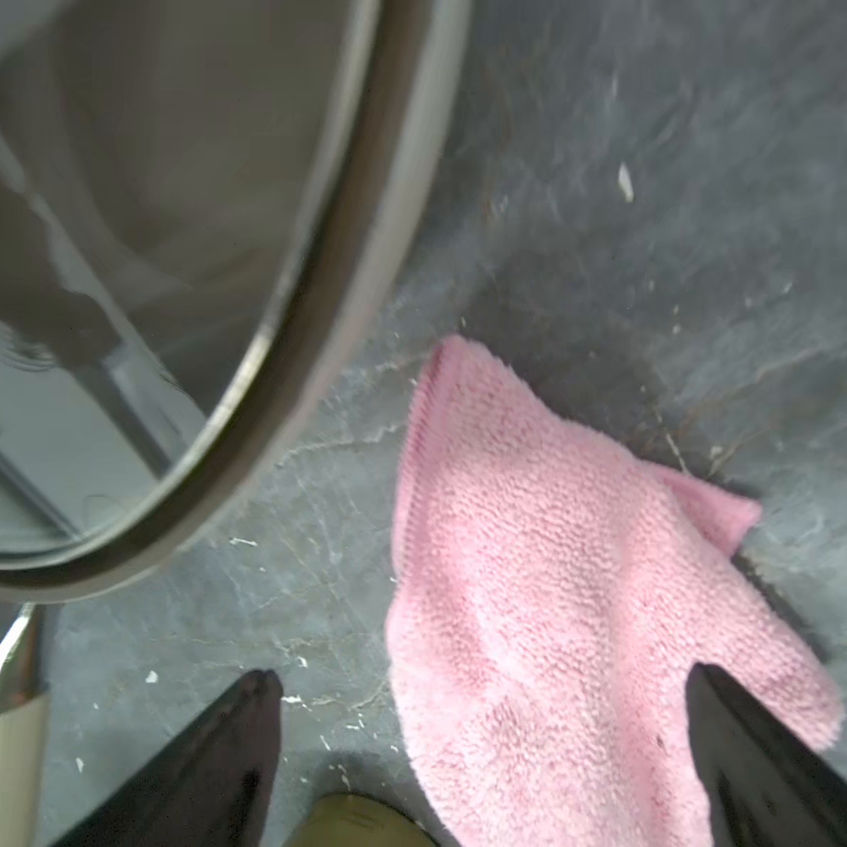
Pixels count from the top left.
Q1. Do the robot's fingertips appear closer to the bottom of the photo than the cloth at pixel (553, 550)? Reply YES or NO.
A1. YES

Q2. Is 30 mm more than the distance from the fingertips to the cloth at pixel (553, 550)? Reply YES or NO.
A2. NO

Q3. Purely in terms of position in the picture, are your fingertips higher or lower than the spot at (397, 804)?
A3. higher

